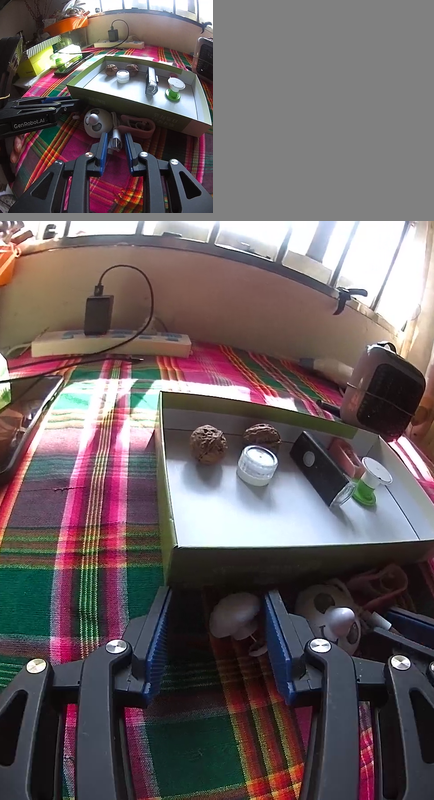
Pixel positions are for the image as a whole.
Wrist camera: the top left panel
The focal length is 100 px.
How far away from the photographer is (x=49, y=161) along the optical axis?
4.58 inches

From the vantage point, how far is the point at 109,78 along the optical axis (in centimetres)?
22.9

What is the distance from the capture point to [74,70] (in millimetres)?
303

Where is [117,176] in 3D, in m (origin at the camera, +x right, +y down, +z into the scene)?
(0.011, 0.082, 0.097)

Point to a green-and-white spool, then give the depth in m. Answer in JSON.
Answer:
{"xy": [174, 89], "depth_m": 0.147}

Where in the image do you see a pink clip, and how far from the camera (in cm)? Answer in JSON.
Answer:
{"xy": [138, 126], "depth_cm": 12.8}

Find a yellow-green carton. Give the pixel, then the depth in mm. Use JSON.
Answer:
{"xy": [35, 63], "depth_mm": 339}

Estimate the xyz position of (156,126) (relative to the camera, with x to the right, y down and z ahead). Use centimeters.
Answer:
(7.2, 2.9, 13.2)

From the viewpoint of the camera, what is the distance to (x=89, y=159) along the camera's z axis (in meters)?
0.071

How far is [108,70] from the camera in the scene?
220mm

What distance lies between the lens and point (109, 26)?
18.38 inches

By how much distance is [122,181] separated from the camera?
0.091m

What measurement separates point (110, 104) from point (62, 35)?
533mm

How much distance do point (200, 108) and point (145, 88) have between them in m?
0.114

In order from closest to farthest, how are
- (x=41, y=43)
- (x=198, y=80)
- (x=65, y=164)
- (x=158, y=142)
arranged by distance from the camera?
1. (x=65, y=164)
2. (x=158, y=142)
3. (x=198, y=80)
4. (x=41, y=43)

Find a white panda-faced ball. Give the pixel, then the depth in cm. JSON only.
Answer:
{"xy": [97, 123], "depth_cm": 13.0}

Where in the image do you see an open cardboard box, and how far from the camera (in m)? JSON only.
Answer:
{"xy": [164, 121], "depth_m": 0.116}

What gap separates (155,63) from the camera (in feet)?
0.652

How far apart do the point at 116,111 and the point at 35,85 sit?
322 mm

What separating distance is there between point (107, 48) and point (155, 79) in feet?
1.209

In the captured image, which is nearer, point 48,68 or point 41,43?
point 41,43

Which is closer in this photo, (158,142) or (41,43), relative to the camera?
(158,142)

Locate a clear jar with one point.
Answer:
(123,76)
